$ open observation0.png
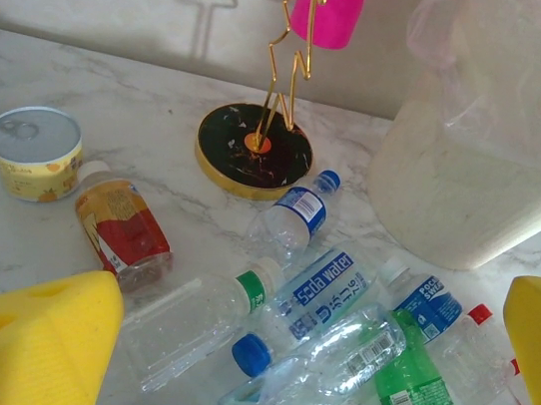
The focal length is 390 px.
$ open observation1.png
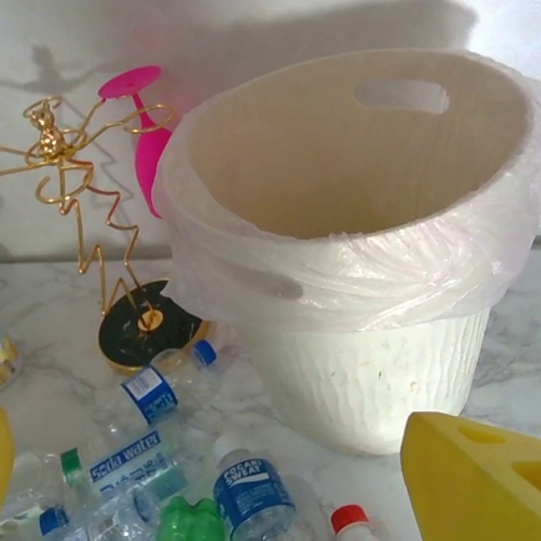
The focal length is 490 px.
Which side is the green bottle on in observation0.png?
right
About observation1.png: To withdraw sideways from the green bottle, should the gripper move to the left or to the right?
right
